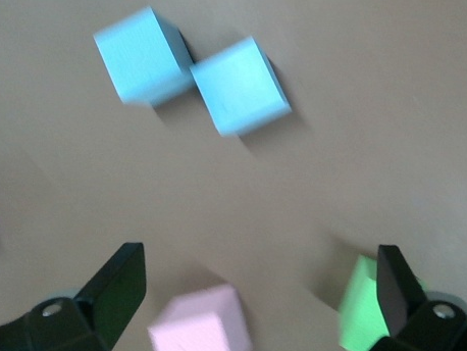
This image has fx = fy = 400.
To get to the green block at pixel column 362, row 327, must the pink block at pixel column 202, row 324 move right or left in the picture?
right

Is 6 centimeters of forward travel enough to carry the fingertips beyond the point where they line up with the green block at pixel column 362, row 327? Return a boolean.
false

